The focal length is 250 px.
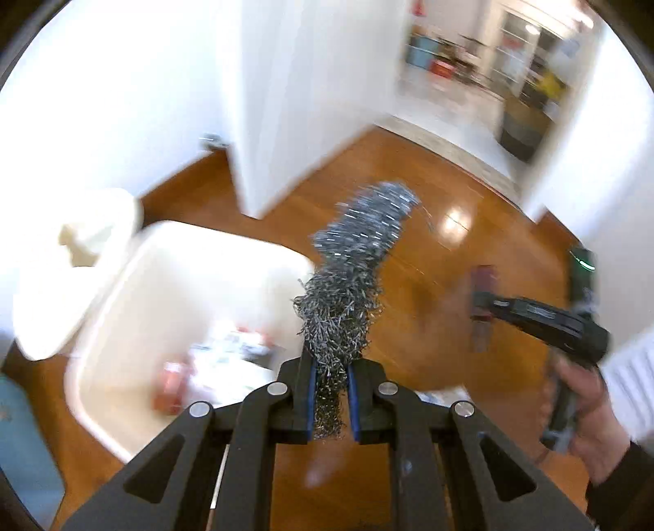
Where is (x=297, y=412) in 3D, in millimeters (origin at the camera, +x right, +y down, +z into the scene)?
(-9, 44, 73)

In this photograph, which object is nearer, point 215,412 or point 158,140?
point 215,412

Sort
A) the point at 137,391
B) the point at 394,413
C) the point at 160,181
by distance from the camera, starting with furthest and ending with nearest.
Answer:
the point at 160,181, the point at 137,391, the point at 394,413

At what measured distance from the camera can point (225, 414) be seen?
70 millimetres

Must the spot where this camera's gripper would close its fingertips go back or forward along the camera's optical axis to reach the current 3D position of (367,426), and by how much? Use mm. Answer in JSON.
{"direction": "back", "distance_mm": 64}

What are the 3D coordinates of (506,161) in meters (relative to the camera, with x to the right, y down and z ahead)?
(1.031, -0.657, 1.053)

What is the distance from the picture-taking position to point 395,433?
6.1 cm

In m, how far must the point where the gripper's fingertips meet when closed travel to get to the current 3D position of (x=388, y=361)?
0.37

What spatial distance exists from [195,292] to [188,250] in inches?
3.88

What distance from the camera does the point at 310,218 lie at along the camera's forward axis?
2.099ft

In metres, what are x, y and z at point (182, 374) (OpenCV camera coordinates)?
(-0.227, 0.154, 0.328)

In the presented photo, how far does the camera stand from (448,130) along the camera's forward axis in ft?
3.72

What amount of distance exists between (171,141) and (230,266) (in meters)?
0.53

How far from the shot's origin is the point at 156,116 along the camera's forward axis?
433mm

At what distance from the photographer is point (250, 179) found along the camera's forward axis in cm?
53.6

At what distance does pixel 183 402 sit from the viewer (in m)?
0.31

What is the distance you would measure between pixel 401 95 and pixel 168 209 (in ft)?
5.62

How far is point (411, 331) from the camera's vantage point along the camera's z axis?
1.629 ft

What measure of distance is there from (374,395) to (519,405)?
2.008 ft

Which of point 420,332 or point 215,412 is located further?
point 420,332

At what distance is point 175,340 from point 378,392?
1.248ft

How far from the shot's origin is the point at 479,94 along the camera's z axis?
7.822 ft

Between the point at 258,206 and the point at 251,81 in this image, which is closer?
the point at 251,81

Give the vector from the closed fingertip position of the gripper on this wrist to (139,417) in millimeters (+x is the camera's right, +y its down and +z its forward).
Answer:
(-227, 137, 75)

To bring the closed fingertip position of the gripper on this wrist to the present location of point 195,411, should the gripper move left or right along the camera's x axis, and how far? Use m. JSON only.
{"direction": "left", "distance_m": 0.042}

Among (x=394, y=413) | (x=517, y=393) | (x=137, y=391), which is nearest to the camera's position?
(x=394, y=413)

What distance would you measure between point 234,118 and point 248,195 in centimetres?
21.0
